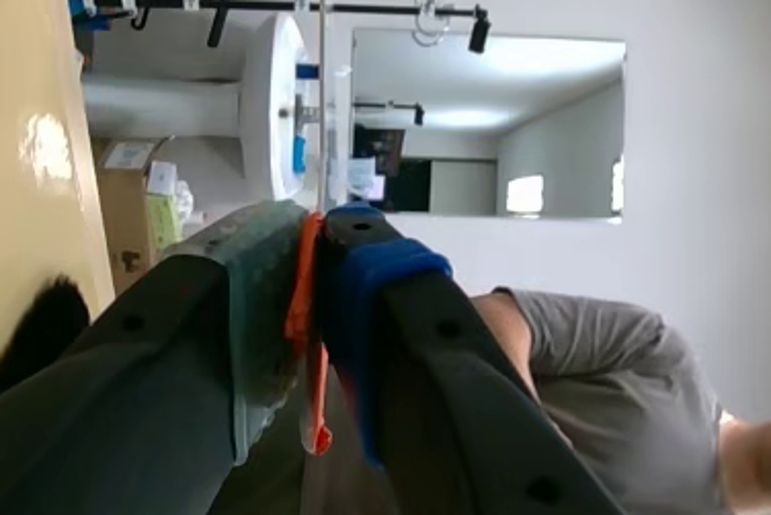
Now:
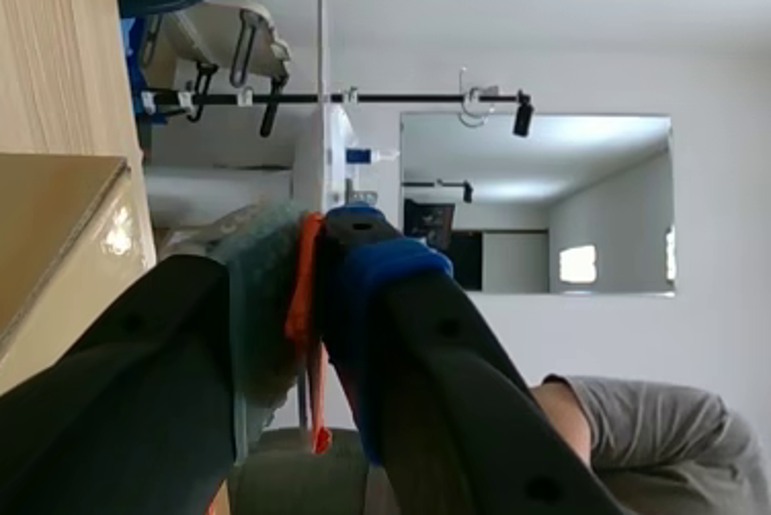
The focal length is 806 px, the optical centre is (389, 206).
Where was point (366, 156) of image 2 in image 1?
[315, 72]
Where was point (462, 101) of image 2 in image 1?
[417, 15]
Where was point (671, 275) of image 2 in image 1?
[617, 206]
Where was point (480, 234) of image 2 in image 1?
[430, 162]
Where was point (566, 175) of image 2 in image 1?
[519, 102]
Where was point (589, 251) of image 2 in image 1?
[537, 181]
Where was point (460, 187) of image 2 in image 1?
[411, 110]
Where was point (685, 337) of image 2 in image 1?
[628, 263]
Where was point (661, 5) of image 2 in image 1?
out of view
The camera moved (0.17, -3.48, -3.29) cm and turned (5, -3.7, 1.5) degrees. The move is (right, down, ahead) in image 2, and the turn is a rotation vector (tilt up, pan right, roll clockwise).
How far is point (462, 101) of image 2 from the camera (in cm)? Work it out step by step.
Match in image 1: (417, 15)
Lens distortion: small
Without the rotation = (417, 15) rotated by (-5, 3.7, -1.5) degrees = (464, 86)
Shift in y = 86 - 101 = -15 px
Pixels from centre = 86 - 206 = -120 px
Depth = (focal length * move down - pixels from centre * move ahead) / shift = (806 * (-3.48) - (-120) * (-3.29)) / (-15) = (-2804.88 - 394.8) / (-15) = -3199.68 / (-15) = 213.3 cm
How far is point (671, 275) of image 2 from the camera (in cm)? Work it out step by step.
Match in image 1: (617, 206)
Lens distortion: small
Without the rotation = (617, 206) rotated by (-5, 3.7, -1.5) degrees = (676, 270)
Shift in x = 676 - 671 = 5 px, too small to triangulate
Estimated depth ~ 258.3 cm
